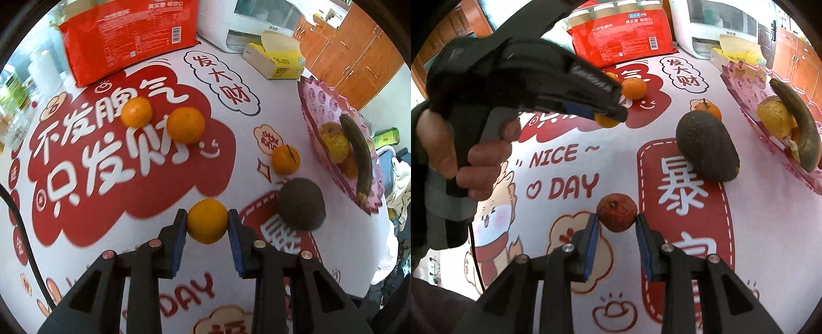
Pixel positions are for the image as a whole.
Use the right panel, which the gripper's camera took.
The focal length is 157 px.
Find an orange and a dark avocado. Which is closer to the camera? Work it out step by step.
Orange: at (605, 123), depth ≈ 16.9 cm
Dark avocado: at (706, 146), depth ≈ 12.5 cm
Depths: 12.5 < 16.9
Closer to the camera: dark avocado
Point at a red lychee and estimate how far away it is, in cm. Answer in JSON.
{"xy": [617, 212], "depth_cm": 11.0}
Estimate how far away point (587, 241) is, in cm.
8.9
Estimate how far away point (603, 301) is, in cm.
11.8
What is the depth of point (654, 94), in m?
0.250
